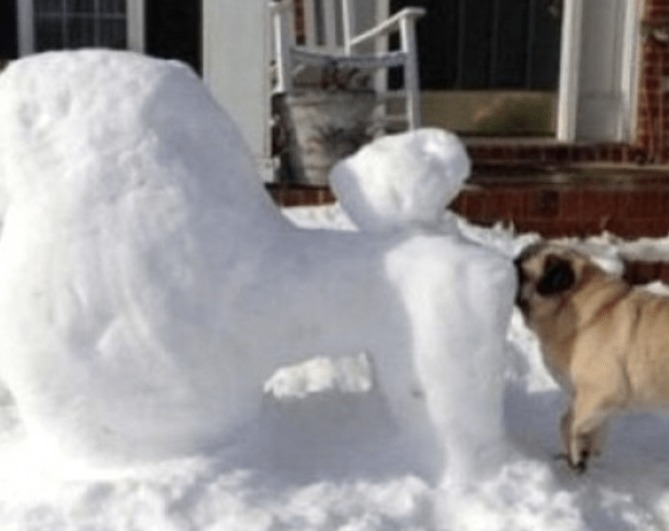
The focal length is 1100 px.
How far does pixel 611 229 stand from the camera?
18.4 ft

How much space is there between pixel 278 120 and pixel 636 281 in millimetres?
2149

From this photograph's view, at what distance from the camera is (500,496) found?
107 inches

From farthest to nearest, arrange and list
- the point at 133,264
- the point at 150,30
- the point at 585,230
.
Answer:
the point at 150,30 → the point at 585,230 → the point at 133,264

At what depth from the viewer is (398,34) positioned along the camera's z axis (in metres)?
7.92

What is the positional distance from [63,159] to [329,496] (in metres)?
1.03

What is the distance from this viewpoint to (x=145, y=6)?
7.65 meters

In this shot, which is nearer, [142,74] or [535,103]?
[142,74]

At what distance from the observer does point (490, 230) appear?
538 centimetres

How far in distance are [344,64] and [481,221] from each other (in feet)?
3.91

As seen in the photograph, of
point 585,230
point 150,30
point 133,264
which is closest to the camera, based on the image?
point 133,264

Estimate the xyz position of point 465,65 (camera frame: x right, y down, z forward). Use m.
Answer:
(0.96, -1.47, 8.14)

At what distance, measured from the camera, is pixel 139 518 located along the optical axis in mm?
2542

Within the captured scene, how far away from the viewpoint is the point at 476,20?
810 cm

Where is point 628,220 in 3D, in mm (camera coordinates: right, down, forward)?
(1470, -227, 5604)

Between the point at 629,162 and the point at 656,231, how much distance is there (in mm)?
2352

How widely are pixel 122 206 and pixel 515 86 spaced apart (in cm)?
609

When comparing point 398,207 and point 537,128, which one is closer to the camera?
point 398,207

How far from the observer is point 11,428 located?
309cm

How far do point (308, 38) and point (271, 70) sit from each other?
2.46 ft

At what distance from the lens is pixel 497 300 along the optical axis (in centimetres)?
269

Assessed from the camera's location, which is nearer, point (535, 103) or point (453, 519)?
point (453, 519)

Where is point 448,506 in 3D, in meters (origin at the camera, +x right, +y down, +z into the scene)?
(0.28, 0.59, 2.70)
